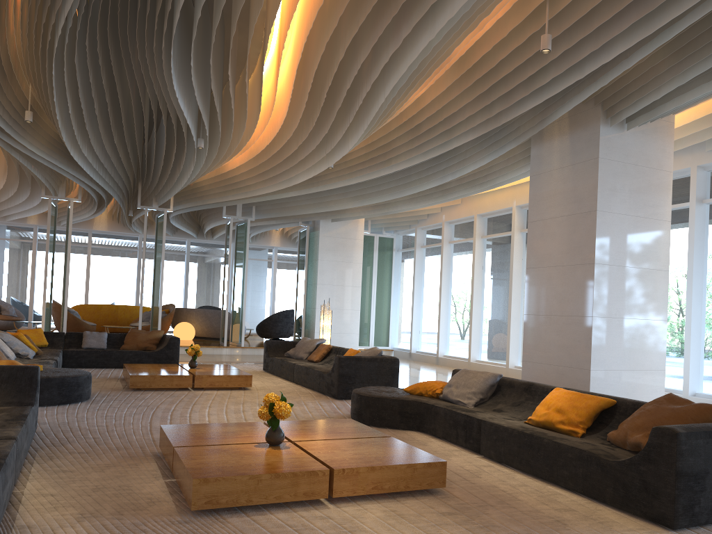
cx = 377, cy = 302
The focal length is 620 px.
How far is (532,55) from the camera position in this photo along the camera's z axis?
6258 millimetres

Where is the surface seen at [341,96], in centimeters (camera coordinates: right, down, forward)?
(-44, -248, 744)

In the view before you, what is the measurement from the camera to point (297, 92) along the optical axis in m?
9.08

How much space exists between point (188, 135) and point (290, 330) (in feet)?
28.5

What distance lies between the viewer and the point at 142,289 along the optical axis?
47.1 ft

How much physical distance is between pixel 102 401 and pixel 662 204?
7167mm

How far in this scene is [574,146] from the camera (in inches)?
300

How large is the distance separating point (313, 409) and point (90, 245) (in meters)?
16.2

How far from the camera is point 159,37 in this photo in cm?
673

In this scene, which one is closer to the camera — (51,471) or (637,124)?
(51,471)

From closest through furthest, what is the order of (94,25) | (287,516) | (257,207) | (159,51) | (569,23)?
(287,516) → (569,23) → (159,51) → (94,25) → (257,207)

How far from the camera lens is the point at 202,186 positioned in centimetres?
1383

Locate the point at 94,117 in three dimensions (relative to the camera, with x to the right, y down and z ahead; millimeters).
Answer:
(-4568, -2980, 9947)

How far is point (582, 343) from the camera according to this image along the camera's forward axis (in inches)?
289

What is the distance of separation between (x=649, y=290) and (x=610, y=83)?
8.34ft

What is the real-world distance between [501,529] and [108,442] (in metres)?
3.32

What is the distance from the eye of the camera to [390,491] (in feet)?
12.6

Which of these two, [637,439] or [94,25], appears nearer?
[637,439]

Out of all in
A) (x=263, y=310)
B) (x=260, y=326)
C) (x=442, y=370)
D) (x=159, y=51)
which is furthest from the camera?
(x=263, y=310)

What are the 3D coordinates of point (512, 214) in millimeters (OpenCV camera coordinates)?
(2774, -1804, 12629)

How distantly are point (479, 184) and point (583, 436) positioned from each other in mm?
7186

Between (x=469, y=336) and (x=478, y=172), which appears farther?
(x=469, y=336)

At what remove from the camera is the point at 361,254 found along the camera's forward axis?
53.9ft
